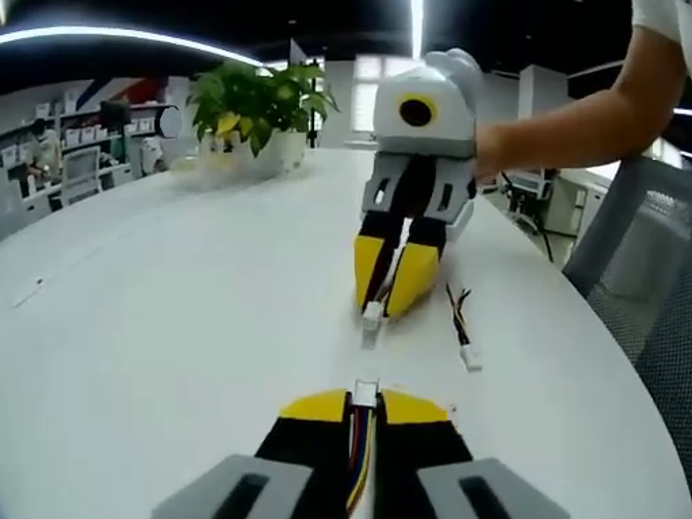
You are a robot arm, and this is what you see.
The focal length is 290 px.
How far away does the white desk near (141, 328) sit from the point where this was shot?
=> around 16.1 cm
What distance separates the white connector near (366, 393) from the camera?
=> around 11.8 cm
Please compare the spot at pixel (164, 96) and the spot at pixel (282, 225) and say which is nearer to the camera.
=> the spot at pixel (282, 225)
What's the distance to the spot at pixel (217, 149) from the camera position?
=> around 57.0 cm
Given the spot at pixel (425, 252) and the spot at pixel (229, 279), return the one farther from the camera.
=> the spot at pixel (229, 279)
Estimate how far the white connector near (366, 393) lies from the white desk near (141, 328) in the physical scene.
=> around 16.2 cm
